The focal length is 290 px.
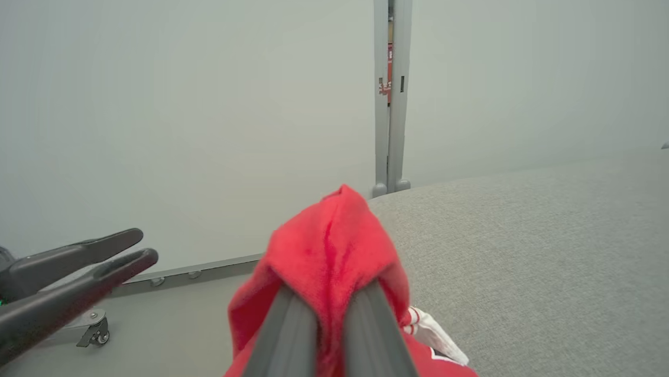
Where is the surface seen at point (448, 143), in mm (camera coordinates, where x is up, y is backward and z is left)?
(114, -764, -292)

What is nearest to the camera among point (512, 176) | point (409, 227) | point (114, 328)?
point (409, 227)

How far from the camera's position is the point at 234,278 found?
81.5 cm

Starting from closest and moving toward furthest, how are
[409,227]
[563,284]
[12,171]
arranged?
[563,284], [409,227], [12,171]

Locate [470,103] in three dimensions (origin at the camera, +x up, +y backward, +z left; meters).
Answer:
(0.207, -0.728, -0.333)

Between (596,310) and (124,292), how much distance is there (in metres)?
1.011

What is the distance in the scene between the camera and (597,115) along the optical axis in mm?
817

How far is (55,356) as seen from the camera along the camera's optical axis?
0.610 meters

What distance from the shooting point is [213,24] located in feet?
1.777

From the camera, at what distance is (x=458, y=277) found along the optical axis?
30.0cm

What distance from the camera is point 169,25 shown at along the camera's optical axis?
526 millimetres

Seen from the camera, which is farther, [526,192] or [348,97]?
[348,97]

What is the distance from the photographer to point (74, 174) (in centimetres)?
59.6

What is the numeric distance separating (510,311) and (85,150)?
0.783 metres

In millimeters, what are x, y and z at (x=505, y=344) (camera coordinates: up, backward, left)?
(-126, -233, -138)

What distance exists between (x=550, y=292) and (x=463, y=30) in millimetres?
590

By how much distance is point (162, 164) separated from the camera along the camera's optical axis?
2.074ft

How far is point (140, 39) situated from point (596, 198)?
77.9cm

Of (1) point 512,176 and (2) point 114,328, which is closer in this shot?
(1) point 512,176

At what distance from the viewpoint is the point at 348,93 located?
0.659 metres

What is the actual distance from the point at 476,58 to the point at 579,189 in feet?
1.322

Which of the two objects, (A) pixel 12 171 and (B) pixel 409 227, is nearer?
(B) pixel 409 227

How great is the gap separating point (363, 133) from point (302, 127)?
149 mm
